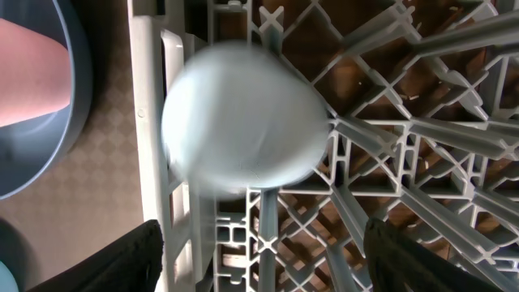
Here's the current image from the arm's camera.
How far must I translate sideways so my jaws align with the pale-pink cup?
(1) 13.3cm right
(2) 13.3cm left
2

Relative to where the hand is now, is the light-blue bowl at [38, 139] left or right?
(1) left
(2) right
1

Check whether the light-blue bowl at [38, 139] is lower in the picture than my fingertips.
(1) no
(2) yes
1

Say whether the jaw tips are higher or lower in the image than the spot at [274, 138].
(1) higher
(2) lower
2

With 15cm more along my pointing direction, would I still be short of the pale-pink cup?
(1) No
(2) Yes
1

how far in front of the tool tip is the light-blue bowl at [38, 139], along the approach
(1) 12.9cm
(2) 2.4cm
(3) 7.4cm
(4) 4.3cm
1

